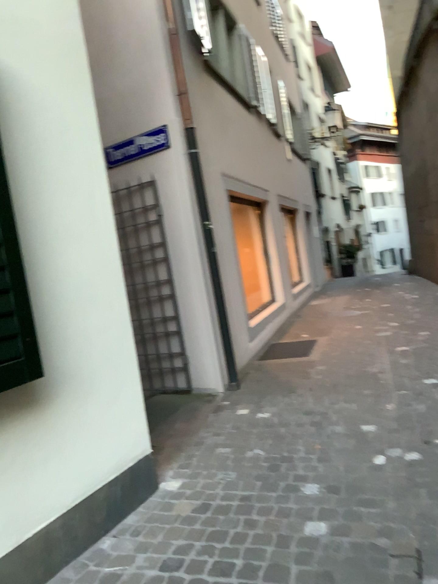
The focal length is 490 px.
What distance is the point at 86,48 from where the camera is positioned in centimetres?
280

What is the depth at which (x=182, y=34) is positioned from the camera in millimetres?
4559

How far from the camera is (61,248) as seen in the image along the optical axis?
2404 millimetres

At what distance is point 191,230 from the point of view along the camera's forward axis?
4.54 metres

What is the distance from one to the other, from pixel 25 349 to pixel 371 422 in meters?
2.46

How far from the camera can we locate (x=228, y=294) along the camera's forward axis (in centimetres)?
481

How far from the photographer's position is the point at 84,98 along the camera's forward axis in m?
2.64

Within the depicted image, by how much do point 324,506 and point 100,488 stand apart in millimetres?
1129

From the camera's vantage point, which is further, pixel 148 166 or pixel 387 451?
pixel 148 166

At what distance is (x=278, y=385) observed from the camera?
4625 mm

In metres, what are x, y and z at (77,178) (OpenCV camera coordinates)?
(-0.73, -0.56, 2.56)

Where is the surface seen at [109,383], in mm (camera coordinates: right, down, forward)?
(-577, 519, 2598)

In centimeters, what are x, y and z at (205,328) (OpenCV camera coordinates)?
(-12, 41, 464)

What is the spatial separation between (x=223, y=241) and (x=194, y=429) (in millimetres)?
1833

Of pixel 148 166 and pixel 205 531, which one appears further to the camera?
pixel 148 166

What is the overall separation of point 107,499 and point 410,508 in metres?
1.50

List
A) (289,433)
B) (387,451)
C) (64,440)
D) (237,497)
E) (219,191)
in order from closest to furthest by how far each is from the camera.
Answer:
1. (64,440)
2. (237,497)
3. (387,451)
4. (289,433)
5. (219,191)

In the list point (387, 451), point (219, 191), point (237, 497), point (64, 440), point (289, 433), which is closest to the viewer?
point (64, 440)

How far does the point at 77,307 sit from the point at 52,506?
92cm

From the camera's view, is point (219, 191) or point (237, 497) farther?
point (219, 191)

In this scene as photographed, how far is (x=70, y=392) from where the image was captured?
2.36 meters

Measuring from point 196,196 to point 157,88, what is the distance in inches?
44.0

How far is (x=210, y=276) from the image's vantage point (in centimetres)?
461
